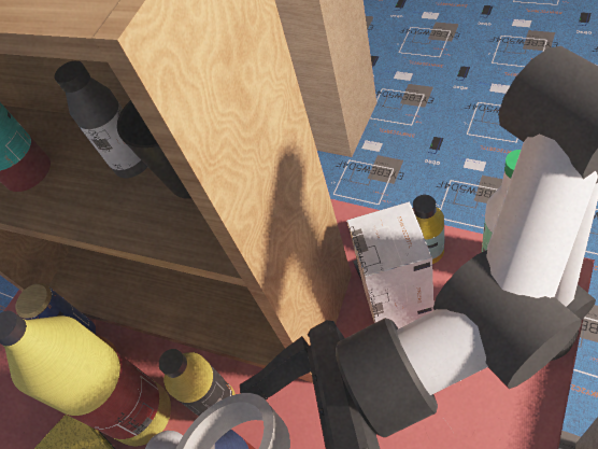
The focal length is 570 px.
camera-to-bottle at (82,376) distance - 597 mm
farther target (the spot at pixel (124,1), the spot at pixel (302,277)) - the spot at pixel (302,277)
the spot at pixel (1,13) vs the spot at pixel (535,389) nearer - the spot at pixel (1,13)
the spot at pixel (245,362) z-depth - 800 mm
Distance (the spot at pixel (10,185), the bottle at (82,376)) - 236 mm
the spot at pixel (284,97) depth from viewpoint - 507 mm
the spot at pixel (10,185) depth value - 649 mm
